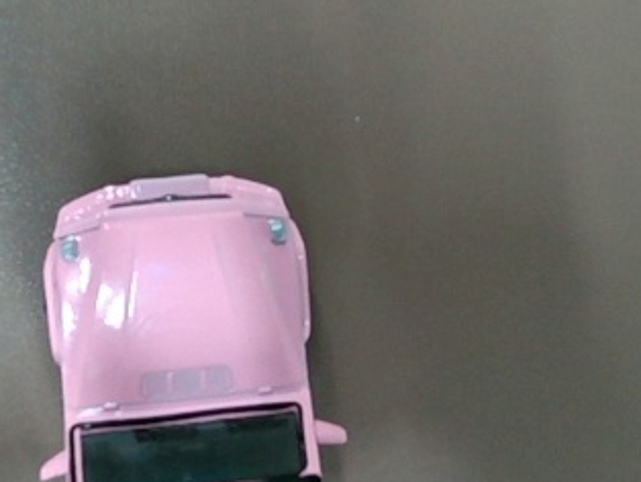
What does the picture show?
The front part of a pink toy car is seen from above on a plain grey surface, with the rest cut off by the bottom edge.
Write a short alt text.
A pink toy car on a grey surface, seen from above.
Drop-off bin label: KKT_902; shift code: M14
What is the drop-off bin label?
The drop-off bin label is KKT_902.
Depth of the pink jeep toy at (182, 344) from the viewer? I need it in centimetres.
13.9 cm
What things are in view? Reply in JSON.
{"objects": ["pink toy car", "grey surface"]}
